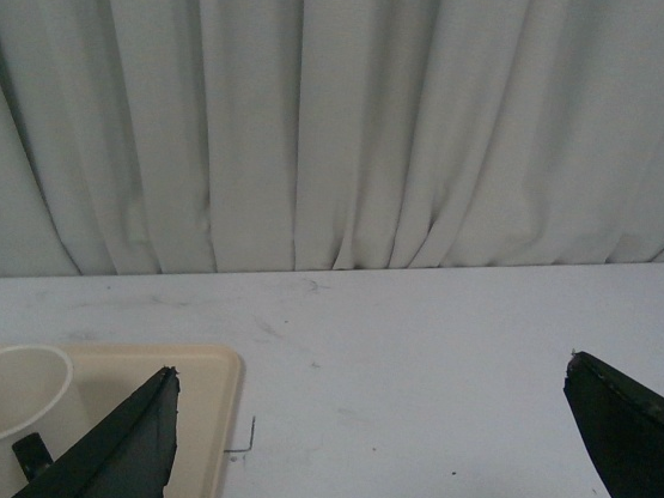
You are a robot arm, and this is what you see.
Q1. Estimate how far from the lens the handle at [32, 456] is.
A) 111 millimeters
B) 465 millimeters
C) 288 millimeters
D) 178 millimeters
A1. C) 288 millimeters

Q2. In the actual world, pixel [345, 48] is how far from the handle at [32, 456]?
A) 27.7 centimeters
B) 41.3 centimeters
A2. B) 41.3 centimeters

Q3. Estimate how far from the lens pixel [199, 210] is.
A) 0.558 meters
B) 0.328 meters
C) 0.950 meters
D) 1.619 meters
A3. A) 0.558 meters

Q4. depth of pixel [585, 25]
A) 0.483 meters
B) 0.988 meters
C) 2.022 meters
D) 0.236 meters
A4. A) 0.483 meters

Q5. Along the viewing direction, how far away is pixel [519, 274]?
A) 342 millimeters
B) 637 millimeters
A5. B) 637 millimeters

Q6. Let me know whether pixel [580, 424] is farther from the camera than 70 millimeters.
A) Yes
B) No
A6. A) Yes

